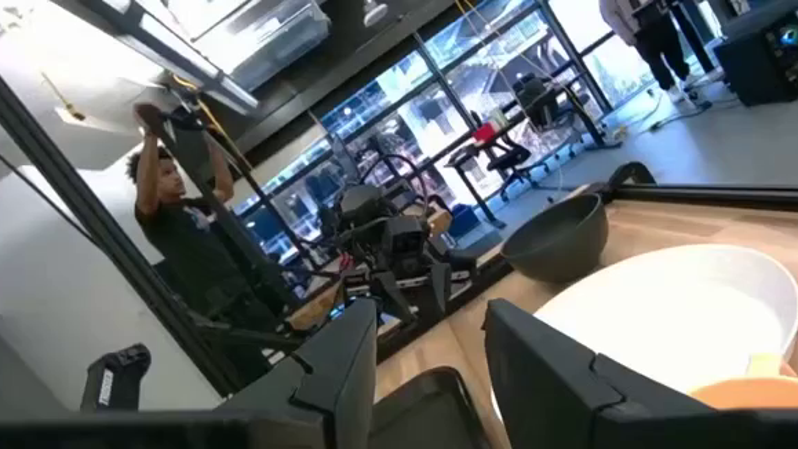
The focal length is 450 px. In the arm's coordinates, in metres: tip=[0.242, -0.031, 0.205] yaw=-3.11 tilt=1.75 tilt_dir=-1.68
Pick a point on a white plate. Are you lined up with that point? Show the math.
White plate: at (689, 307)
Spot straight below the gripper: below the image
Error right in the image ≈ 0.163 m
Error up in the image ≈ 0.294 m
Image right, in the arm's axes = (cos(yaw), sin(yaw)) = (cos(-3.11), sin(-3.11)) = (-1.000, -0.032)
Image up, in the arm's axes = (-sin(yaw), cos(yaw)) = (0.032, -1.000)
Move = error right × image right + error up × image up = 0.163 × (-1.000, -0.032) + 0.294 × (0.032, -1.000) = (-0.154, -0.299) m
Goal = tip + move = (0.242, -0.031) + (-0.154, -0.299) = (0.088, -0.330) m
Length of the move = √((-0.154)² + (-0.299)²) = 0.336 m
Lined up (within 0.02 m)? 0.336 ≥ 0.02, so no
